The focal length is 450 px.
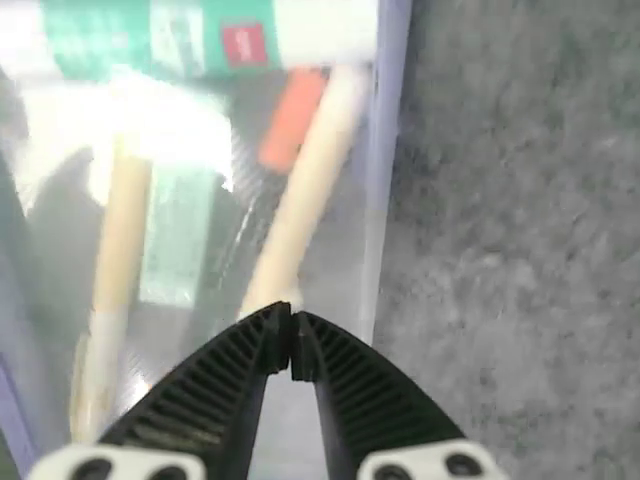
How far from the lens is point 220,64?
10.4 centimetres

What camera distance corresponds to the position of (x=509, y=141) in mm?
121

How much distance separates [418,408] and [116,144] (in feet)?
0.328

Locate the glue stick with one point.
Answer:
[200, 35]

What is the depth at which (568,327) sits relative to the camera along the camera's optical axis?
14.7 centimetres

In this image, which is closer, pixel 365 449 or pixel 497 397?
pixel 365 449

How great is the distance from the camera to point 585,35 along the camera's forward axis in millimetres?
109

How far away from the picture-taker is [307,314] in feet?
0.397

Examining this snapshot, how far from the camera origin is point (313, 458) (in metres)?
0.173

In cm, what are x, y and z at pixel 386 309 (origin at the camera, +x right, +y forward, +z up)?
(1.8, 14.5, -2.2)

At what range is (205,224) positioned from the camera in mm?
132

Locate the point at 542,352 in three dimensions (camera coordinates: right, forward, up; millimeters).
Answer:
(71, 152, -37)

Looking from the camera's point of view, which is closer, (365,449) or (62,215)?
(365,449)

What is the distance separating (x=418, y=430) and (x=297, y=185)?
0.071m

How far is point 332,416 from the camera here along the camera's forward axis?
0.286 feet

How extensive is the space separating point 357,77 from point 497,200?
5.2 centimetres

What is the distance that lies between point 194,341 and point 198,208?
0.048m

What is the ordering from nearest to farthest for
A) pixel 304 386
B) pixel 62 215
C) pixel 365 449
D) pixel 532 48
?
pixel 365 449 → pixel 532 48 → pixel 62 215 → pixel 304 386
